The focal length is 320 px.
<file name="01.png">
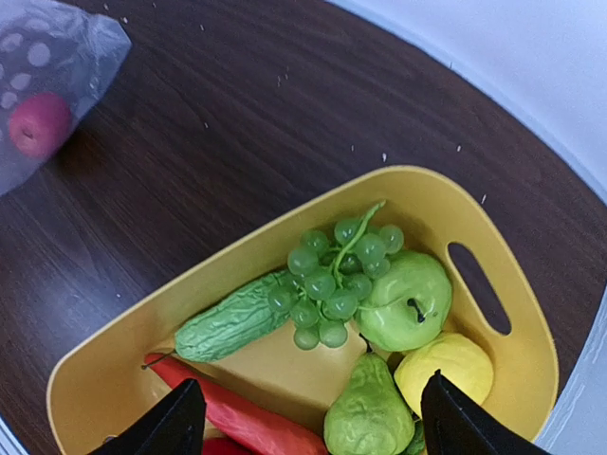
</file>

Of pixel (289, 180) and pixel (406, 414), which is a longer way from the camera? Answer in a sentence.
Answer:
Pixel (289, 180) is the more distant one.
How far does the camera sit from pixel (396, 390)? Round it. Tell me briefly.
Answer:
Estimated at 22 cm.
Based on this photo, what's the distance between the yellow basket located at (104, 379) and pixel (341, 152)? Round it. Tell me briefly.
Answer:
roughly 29 cm
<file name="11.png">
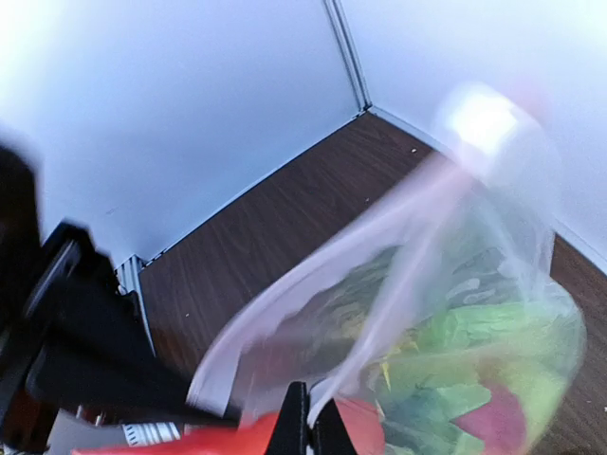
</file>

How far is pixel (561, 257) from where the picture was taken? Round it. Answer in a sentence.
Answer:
Its depth is about 39 cm.
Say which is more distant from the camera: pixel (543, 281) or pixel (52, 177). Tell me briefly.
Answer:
Pixel (52, 177).
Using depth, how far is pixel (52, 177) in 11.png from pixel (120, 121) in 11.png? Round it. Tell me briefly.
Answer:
~19 cm
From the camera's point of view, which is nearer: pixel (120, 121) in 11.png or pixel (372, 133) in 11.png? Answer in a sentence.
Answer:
Pixel (120, 121) in 11.png sits closer.
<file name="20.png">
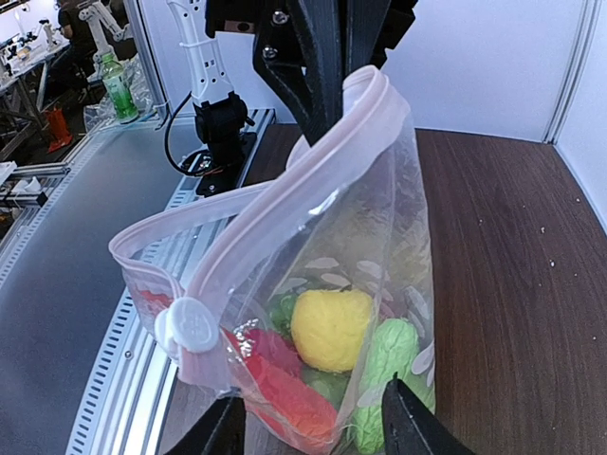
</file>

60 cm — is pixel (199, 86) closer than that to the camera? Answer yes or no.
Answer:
yes
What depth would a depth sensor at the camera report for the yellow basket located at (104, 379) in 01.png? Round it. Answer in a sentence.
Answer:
It's about 20 cm away.
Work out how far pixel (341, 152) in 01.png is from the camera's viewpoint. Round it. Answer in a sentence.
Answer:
Pixel (341, 152) in 01.png sits about 30 cm away.
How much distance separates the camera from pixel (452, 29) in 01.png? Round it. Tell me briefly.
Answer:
Depth: 31 cm.
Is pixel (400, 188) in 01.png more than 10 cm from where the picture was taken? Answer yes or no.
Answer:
yes
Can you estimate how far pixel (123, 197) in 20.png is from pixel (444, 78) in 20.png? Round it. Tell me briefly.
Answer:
About 71 cm.
